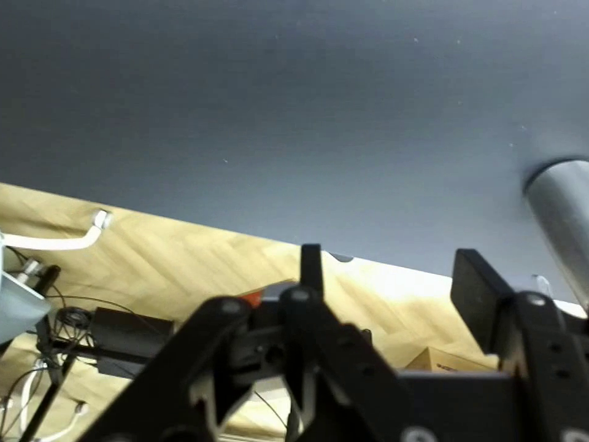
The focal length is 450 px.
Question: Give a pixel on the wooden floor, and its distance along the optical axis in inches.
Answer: (177, 258), 71 inches

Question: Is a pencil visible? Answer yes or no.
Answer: no

